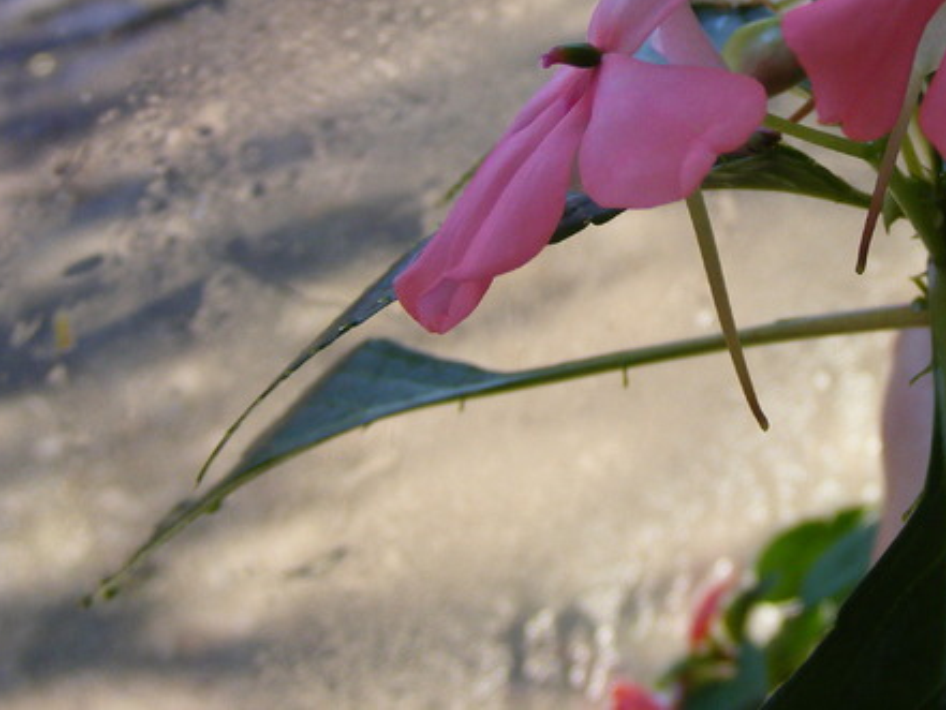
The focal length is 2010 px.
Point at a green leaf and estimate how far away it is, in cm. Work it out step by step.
Position in the image: (442, 385)
Edges: (101, 584), (912, 307)
Size in the image = sqrt((912 - 101)**2 + (584 - 307)**2) = 857 px
True size ~ 11.7 cm
Depth = focal length * true size / size in the image = 2010 * 11.7 / 857 = 27.4 cm
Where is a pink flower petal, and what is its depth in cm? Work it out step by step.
Position in the image: (500, 206)
Edges: (421, 322), (590, 76)
Size in the image = sqrt((590 - 421)**2 + (322 - 76)**2) = 298 px
True size ~ 3.0 cm
Depth = focal length * true size / size in the image = 2010 * 3.0 / 298 = 20.2 cm
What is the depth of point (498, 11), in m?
0.400
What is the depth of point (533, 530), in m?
0.450
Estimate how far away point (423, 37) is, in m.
0.391
